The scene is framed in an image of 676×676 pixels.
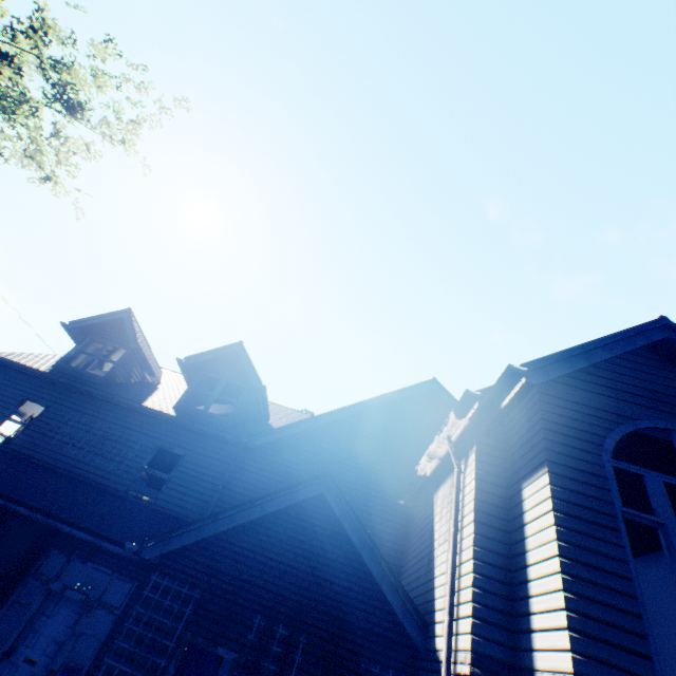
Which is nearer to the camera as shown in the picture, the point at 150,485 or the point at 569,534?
the point at 569,534

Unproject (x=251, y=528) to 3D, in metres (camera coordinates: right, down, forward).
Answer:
(-1.78, 3.95, 7.00)

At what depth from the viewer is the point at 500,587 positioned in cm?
456

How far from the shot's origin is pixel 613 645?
3352 millimetres

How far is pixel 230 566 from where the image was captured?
257 inches

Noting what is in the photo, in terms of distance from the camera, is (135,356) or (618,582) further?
(135,356)

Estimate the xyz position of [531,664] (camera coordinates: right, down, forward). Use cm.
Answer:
(216, 365, 377)

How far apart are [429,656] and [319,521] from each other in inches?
112

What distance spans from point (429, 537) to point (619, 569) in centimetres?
390

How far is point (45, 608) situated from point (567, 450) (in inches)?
452

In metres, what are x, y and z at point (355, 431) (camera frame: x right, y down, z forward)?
(0.59, 3.15, 11.40)

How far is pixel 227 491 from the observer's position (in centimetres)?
978

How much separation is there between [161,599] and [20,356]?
455 inches

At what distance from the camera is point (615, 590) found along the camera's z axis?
3668 millimetres

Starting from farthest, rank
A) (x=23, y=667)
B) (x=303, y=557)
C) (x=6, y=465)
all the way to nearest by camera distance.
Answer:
1. (x=6, y=465)
2. (x=23, y=667)
3. (x=303, y=557)

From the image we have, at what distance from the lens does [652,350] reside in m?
6.23

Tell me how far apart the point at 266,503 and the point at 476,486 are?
406cm

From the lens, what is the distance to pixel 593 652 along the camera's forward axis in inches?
130

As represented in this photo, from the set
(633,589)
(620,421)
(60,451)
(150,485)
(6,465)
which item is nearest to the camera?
(633,589)

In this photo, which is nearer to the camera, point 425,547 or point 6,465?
point 425,547

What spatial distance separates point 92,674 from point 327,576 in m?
5.59

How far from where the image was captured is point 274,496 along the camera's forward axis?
6875 mm

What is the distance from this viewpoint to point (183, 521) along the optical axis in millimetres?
9102
